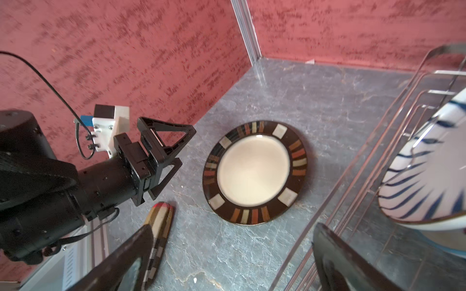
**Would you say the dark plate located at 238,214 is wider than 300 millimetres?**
no

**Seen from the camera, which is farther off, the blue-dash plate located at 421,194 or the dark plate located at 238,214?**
dark plate

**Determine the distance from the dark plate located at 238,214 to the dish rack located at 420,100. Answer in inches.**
15.1

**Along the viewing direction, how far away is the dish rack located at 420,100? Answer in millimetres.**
299

